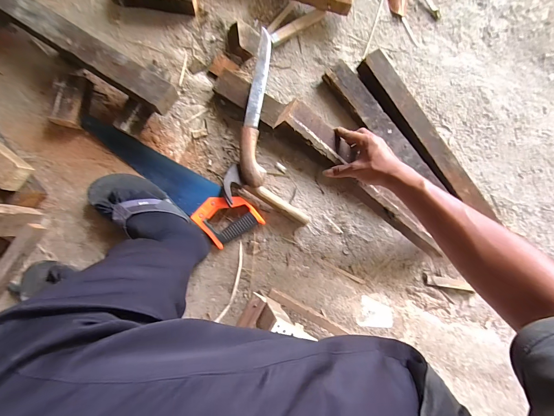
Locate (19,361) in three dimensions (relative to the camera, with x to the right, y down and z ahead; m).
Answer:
(-0.155, 0.093, 0.170)

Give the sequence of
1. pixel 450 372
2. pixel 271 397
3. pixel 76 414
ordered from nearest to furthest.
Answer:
pixel 76 414 < pixel 271 397 < pixel 450 372

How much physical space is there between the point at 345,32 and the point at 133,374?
2.782 ft

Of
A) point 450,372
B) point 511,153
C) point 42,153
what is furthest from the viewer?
point 511,153

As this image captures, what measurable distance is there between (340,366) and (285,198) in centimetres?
44.3

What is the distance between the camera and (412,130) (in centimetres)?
68.8

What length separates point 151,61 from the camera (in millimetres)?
658

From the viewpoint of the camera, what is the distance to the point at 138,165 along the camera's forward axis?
0.63 meters

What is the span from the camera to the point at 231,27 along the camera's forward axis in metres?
0.68

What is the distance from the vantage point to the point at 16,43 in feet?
2.11

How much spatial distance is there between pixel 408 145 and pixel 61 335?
726 millimetres

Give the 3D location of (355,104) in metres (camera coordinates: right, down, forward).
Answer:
(0.192, -0.253, 0.689)

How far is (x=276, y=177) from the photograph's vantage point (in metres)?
0.69

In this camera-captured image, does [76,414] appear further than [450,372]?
No

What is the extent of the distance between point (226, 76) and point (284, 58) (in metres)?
0.17

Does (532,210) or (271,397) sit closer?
(271,397)

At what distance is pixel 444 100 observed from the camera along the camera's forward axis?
29.44 inches

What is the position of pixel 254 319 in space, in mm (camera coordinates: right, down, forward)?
(-43, 213, 541)

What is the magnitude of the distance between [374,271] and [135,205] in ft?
1.86

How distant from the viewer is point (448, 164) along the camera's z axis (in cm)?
68.7

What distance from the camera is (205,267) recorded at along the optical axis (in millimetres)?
654

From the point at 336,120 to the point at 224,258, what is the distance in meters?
0.44
